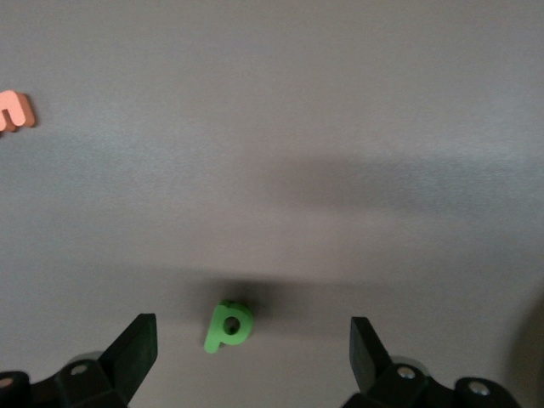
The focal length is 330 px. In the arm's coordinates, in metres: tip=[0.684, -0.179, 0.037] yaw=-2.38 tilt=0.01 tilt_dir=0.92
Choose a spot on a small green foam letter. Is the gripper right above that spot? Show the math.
Small green foam letter: at (231, 325)
Going straight down, the gripper lands at: (259, 301)
Error right in the image: about -0.018 m
Error up in the image: about -0.015 m
Image right, in the arm's axes = (cos(yaw), sin(yaw)) = (cos(-2.38), sin(-2.38)) = (-0.724, -0.690)
Image up, in the arm's axes = (-sin(yaw), cos(yaw)) = (0.690, -0.724)
Move = error right * image right + error up * image up = -0.018 * (-0.724, -0.690) + (-0.015) * (0.690, -0.724) = (0.003, 0.023) m
Goal = tip + move = (0.684, -0.179) + (0.003, 0.023) = (0.687, -0.156) m
Distance to move = sqrt(0.003^2 + 0.023^2) = 0.023 m
Lined up (within 0.02 m)? 0.023 >= 0.02, so no
